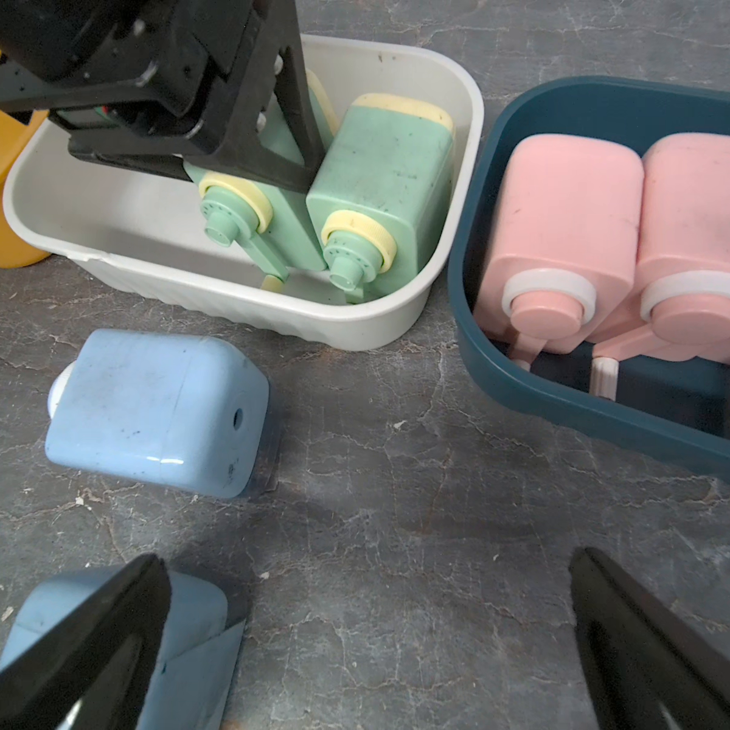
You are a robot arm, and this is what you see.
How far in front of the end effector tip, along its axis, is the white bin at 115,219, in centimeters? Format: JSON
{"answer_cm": 23.6}

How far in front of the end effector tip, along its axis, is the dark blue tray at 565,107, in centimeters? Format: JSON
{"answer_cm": 18.7}

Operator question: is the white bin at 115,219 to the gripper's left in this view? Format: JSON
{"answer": true}

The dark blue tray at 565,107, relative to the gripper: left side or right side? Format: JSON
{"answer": "right"}

